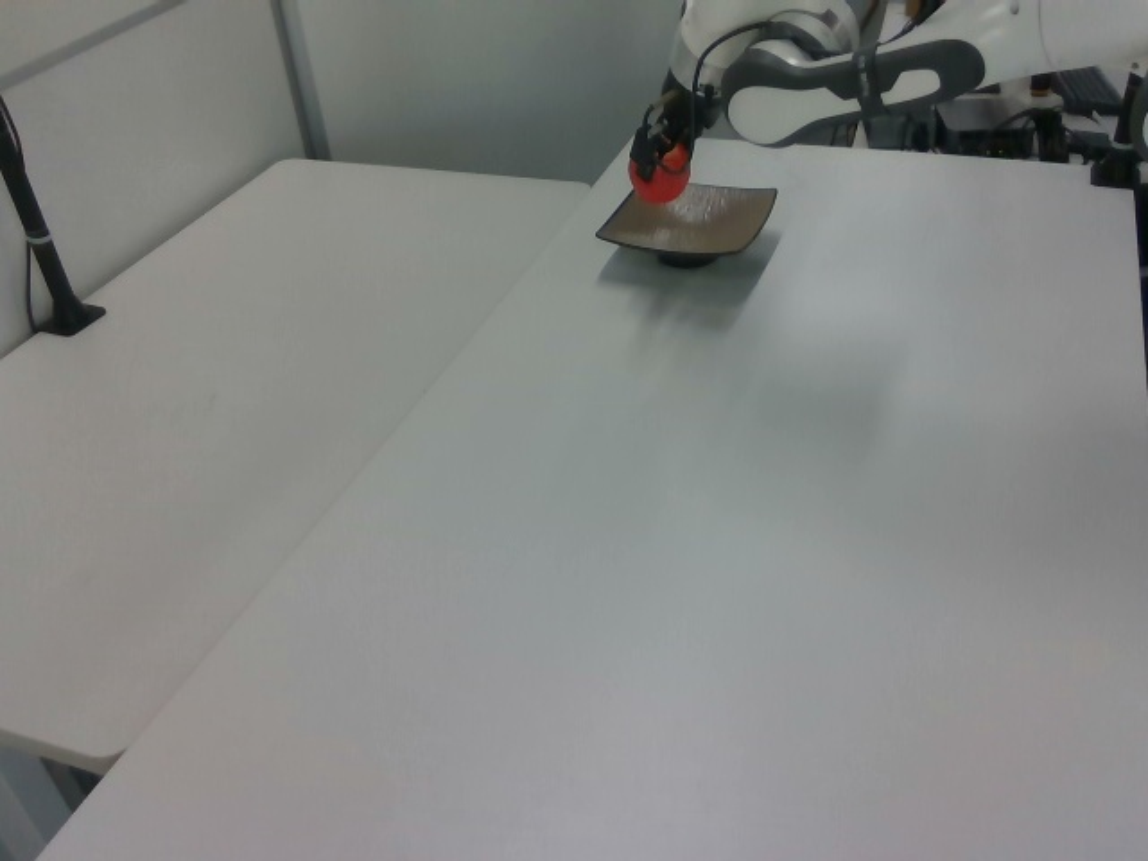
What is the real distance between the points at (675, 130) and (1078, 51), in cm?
48.1
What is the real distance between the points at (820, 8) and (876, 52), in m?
0.121
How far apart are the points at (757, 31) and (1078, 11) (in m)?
0.327
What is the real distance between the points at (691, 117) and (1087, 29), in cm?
45.6
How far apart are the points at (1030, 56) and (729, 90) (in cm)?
28.2
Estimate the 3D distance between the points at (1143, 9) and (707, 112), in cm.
48.2
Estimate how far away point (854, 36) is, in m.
1.136
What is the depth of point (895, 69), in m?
1.006
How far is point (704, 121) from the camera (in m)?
1.279
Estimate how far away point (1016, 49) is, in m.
0.972
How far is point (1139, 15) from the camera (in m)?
0.903
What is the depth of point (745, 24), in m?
1.128
